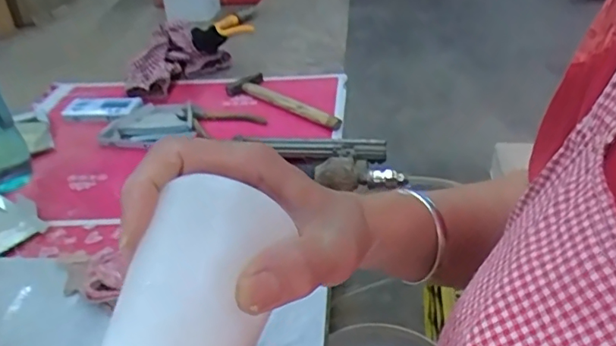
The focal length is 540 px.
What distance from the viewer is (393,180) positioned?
64.6cm

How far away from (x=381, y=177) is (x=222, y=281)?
0.451m

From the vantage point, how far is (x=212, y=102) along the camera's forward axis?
928 mm

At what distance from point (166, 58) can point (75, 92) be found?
18.0 cm

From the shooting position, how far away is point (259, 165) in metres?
0.250

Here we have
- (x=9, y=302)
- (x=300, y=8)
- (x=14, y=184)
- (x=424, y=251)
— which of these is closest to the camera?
(x=424, y=251)

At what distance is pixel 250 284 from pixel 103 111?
804 millimetres

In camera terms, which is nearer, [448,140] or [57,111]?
[57,111]

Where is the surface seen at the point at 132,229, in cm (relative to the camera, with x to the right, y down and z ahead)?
(-7.1, 2.3, 21.8)

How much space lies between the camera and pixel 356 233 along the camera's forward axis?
25.8 cm

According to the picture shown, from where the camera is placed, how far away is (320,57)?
112.7 centimetres

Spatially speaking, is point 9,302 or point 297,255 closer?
point 297,255

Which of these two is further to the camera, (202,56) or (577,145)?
(202,56)

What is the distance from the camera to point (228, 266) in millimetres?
207

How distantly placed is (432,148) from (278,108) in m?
1.447

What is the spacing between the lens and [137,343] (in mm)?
191

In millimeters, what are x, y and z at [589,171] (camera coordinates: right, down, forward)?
(112, 0, 215)

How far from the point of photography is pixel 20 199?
71.8 cm

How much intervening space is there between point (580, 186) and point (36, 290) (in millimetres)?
529

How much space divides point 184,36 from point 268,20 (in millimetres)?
248

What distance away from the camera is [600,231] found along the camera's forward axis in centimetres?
19.2

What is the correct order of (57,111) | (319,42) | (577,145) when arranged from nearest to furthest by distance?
(577,145) < (57,111) < (319,42)

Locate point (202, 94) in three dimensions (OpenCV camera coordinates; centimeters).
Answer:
(-18.6, -13.9, 95.5)
